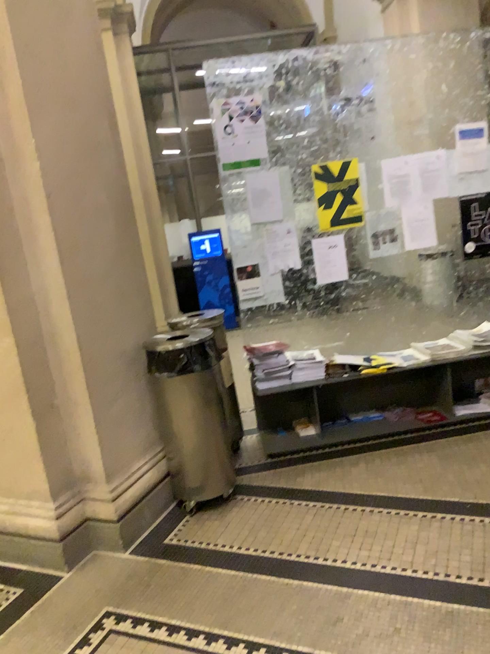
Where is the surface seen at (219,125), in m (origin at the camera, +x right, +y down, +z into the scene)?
(-0.15, -1.19, 3.30)

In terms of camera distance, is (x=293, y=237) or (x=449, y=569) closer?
(x=449, y=569)

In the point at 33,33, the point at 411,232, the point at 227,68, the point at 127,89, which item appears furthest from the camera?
the point at 411,232

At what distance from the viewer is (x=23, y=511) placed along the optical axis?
8.50 ft

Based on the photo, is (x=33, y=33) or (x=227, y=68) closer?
(x=33, y=33)

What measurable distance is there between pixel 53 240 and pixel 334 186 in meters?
1.82

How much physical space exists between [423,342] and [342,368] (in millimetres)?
576

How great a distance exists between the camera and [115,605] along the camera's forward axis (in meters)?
2.16

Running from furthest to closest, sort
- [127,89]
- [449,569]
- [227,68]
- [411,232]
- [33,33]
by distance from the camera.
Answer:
1. [411,232]
2. [227,68]
3. [127,89]
4. [33,33]
5. [449,569]

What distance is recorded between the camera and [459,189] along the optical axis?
354 centimetres

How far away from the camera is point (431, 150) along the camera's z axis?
11.4ft

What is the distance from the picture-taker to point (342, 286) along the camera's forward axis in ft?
11.7

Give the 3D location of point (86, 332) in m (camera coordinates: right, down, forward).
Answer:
(-0.74, 0.06, 2.56)

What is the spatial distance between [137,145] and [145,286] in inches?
30.7

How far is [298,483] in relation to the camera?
9.66ft

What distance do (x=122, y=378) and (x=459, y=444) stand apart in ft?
6.30

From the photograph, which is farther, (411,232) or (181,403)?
(411,232)

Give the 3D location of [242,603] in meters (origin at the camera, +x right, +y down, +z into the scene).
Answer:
(-0.01, 1.08, 2.07)

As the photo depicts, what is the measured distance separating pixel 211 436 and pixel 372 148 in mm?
2069

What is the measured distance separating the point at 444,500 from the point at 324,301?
1.49 metres

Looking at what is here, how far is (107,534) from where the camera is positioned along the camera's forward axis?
2.59 m

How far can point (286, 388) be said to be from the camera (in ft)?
11.2

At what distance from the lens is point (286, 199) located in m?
3.44
